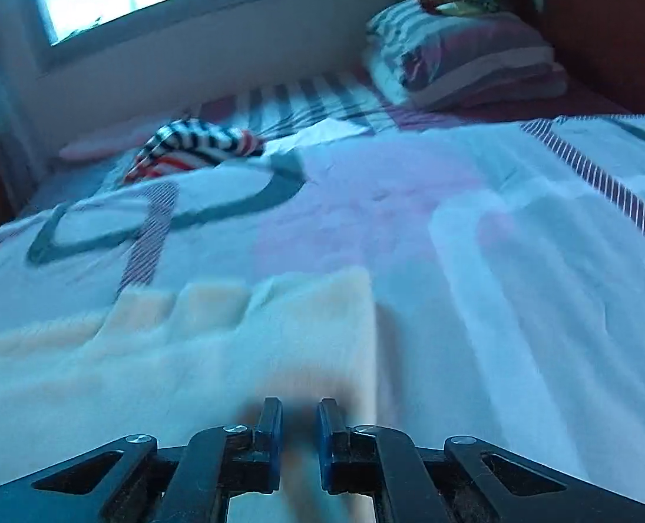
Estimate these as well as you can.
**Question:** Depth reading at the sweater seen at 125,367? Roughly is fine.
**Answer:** 20 centimetres.

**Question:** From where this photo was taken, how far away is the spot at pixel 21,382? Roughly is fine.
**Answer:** 20 centimetres.

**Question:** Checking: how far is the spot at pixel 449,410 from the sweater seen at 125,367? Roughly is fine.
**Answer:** 15 centimetres.

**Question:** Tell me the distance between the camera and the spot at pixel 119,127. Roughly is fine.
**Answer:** 159 centimetres.

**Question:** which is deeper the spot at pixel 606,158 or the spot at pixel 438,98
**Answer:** The spot at pixel 438,98.

